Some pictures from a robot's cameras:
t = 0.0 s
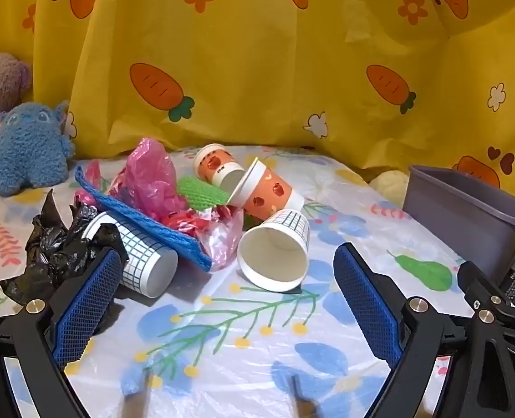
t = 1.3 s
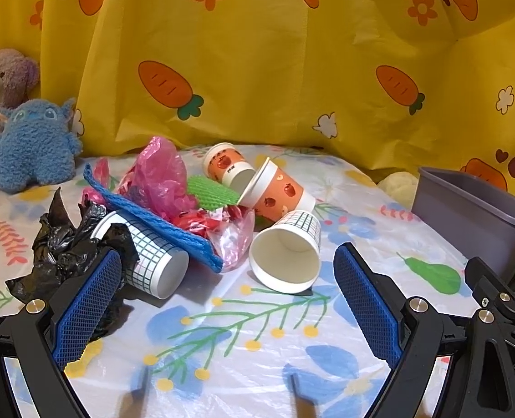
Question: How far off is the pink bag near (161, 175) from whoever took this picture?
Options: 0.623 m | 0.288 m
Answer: 0.288 m

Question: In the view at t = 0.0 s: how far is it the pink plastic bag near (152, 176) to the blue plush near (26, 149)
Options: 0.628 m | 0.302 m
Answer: 0.302 m

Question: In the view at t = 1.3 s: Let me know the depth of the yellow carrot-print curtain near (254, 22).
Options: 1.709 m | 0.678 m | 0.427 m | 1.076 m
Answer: 0.427 m

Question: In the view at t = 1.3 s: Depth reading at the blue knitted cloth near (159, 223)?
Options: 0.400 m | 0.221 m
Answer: 0.221 m

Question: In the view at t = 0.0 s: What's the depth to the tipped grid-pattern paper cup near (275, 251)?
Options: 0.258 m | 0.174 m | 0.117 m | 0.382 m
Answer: 0.258 m

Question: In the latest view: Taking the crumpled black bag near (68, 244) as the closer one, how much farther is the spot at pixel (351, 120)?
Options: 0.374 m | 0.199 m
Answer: 0.374 m

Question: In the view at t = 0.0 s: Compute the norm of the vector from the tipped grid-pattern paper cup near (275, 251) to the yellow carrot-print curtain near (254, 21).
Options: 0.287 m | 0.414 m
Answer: 0.414 m

